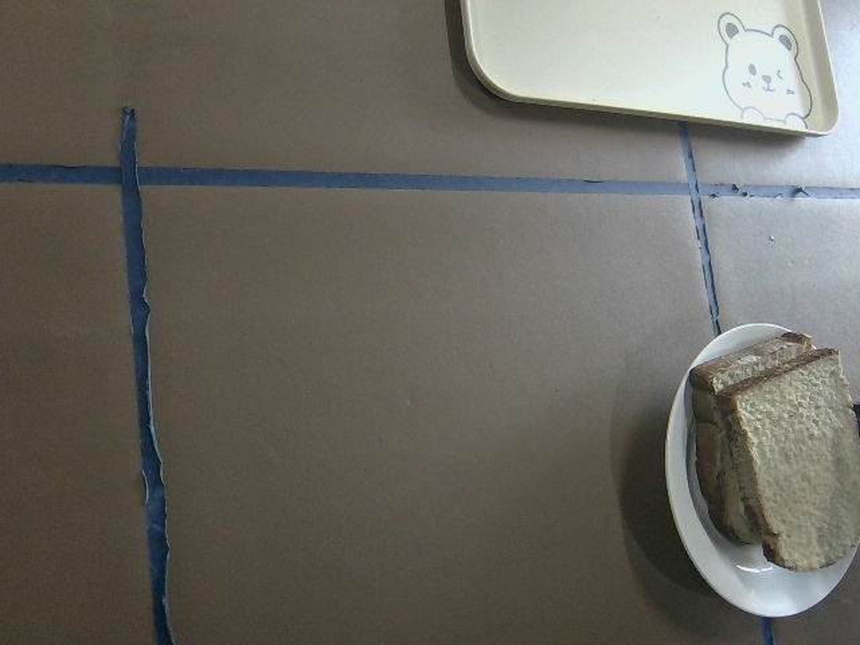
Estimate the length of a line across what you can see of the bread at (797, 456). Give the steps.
Real size: about 13.8 cm
Opposite edges: (774, 366), (826, 564)
Size in the image = sqrt((826 - 774)^2 + (564 - 366)^2) = 205 px
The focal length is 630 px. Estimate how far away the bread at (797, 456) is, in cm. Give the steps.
Depth = focal length * real size / size in the image = 630 * 13.8 / 205 = 42.4 cm
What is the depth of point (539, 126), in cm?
43.7
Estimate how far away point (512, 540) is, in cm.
38.6
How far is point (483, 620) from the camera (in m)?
0.372
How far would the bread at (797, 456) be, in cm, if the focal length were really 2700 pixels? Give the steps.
Depth = focal length * real size / size in the image = 2700 * 13.8 / 205 = 181.8 cm
